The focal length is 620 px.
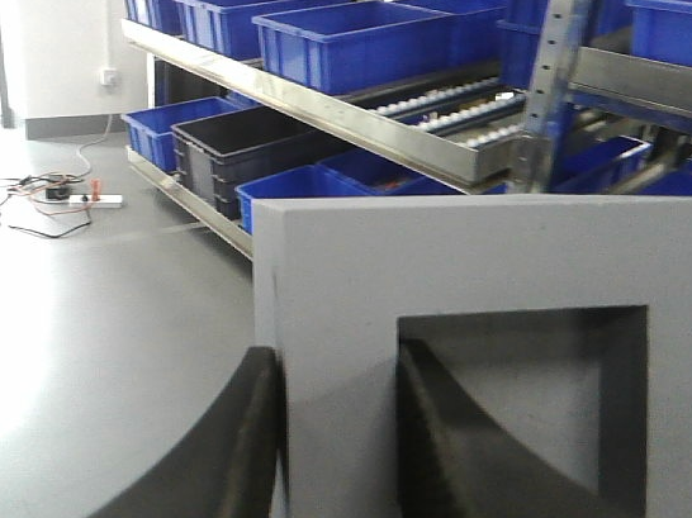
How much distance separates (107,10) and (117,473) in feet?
8.89

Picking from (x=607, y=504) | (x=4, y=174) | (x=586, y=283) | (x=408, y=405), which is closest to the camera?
(x=607, y=504)

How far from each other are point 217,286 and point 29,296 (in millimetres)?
597

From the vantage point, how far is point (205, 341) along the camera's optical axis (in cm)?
190.5

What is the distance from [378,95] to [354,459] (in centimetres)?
161.0

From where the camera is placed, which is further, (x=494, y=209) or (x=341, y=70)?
(x=341, y=70)

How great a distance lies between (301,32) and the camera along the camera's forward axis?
1.60m

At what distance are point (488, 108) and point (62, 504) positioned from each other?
52.76 inches

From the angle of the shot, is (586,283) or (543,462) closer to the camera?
(543,462)

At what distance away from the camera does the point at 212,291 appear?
7.069 ft

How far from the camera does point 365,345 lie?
11.8cm

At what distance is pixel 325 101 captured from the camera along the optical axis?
1630 mm

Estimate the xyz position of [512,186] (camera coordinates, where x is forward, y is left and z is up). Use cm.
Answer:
(138.4, -36.7, 16.0)

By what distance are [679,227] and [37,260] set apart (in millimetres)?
2412

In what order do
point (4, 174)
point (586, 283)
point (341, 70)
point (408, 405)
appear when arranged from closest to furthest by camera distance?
point (408, 405)
point (586, 283)
point (341, 70)
point (4, 174)

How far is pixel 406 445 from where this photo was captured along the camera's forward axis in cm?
10.9

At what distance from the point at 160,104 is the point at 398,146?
5.471 ft

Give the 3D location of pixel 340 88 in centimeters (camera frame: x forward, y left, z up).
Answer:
(163.3, 1.5, 45.2)

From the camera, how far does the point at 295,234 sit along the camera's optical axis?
0.376 feet

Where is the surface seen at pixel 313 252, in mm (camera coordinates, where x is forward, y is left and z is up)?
(115, 6, 1)

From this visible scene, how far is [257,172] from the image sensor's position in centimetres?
215.2

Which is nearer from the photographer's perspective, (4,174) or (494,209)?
(494,209)

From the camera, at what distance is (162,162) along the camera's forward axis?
98.24 inches
